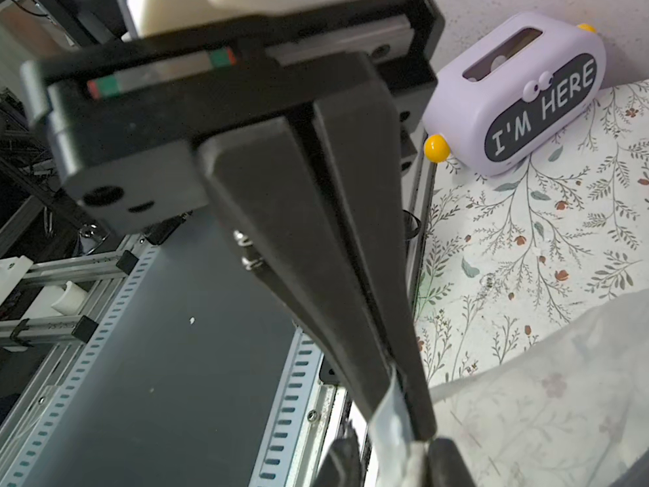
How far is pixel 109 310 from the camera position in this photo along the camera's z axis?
2.450 feet

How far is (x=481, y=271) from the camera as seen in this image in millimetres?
437

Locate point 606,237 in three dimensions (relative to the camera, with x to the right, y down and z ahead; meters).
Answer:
(0.270, -0.005, 0.384)

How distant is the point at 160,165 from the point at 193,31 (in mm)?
27

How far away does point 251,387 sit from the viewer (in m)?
0.508

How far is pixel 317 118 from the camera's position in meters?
0.097

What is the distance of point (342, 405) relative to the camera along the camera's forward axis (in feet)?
1.431

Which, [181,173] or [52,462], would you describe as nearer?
[181,173]

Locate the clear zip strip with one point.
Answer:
[397,416]

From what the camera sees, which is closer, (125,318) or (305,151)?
(305,151)

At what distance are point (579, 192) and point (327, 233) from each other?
427 mm

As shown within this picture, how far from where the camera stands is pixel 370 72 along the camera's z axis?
100 millimetres

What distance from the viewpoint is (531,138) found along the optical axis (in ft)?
1.548

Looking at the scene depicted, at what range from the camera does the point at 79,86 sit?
0.097 meters

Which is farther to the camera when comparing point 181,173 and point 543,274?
point 543,274

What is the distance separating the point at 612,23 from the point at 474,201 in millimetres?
276

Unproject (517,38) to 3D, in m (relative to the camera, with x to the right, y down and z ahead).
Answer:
(0.220, -0.218, 0.461)

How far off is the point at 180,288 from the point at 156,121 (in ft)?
2.056
